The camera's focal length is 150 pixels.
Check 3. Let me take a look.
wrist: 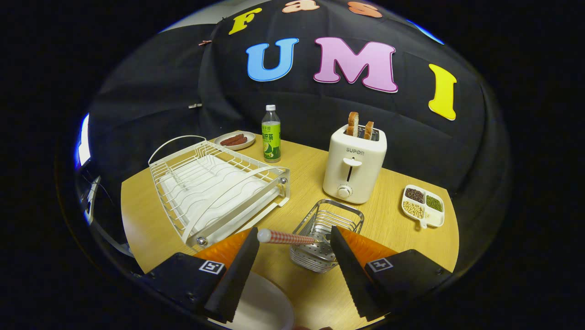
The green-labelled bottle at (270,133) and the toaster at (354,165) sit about twenty-eight centimetres from each other.
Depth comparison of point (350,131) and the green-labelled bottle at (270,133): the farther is the green-labelled bottle at (270,133).
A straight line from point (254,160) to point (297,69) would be fifty-three centimetres long.
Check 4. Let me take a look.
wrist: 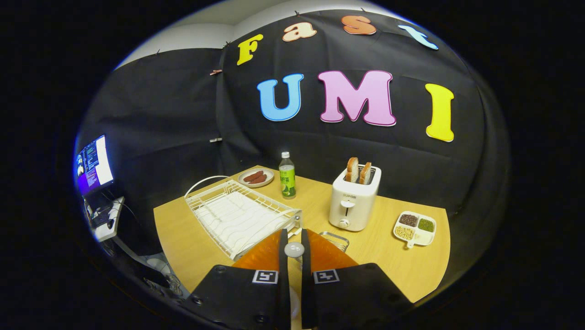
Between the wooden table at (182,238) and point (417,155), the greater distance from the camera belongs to point (417,155).
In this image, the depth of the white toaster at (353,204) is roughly thirty-five centimetres.
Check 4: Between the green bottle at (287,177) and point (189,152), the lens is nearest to the green bottle at (287,177).
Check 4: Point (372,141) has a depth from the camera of fifty-nine centimetres.
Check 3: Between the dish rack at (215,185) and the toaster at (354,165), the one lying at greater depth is the dish rack.
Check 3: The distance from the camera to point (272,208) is thirty-one centimetres.
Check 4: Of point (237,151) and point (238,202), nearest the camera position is point (238,202).
